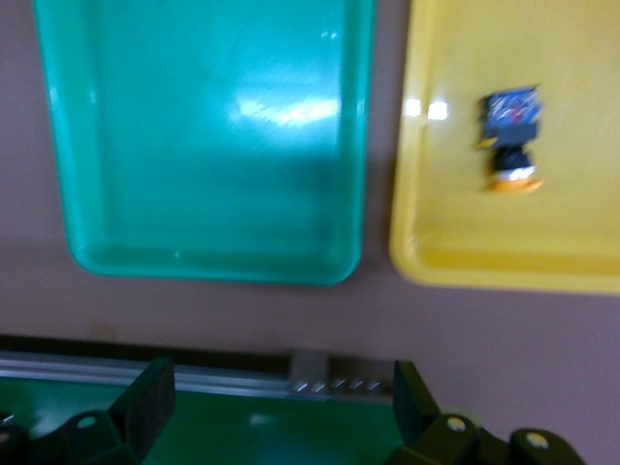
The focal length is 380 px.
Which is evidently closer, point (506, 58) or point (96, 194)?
point (506, 58)

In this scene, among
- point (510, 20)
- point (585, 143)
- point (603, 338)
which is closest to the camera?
point (510, 20)

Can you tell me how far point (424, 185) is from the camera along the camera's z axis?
1.058 feet

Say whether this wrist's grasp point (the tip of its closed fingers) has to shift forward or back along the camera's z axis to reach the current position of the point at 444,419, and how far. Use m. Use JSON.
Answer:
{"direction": "back", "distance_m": 0.057}

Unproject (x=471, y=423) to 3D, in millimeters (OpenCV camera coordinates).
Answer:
(44, 53, 104)

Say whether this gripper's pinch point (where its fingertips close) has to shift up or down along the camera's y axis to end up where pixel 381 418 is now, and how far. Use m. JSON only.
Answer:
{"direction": "down", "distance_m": 0.092}

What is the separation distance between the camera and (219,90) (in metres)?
0.308

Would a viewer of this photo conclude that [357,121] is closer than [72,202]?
Yes

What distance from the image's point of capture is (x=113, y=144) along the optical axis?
0.322m

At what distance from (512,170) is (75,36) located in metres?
0.362

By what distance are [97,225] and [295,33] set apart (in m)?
0.239

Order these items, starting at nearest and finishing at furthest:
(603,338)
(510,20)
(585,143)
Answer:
(510,20)
(585,143)
(603,338)

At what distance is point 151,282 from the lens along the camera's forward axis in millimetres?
354

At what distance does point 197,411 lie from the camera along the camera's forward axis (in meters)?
0.309

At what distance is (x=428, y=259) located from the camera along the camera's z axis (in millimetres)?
328

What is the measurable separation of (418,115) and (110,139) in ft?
0.853

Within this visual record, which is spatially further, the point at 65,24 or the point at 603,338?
the point at 603,338

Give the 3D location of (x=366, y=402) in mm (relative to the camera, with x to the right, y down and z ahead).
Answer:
(44, 137, 303)

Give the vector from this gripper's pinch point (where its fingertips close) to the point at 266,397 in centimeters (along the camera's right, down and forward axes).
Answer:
(-2.6, 7.4, 14.1)

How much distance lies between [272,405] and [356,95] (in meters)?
0.257

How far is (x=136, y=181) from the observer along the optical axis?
0.330 m

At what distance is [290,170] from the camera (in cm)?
32.2

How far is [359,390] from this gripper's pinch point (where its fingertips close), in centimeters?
17.1

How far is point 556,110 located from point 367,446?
318mm

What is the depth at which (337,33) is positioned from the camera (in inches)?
11.52

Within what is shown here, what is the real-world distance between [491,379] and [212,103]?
0.366 m

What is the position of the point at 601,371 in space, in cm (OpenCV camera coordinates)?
(28.0, 13.3, 36.0)
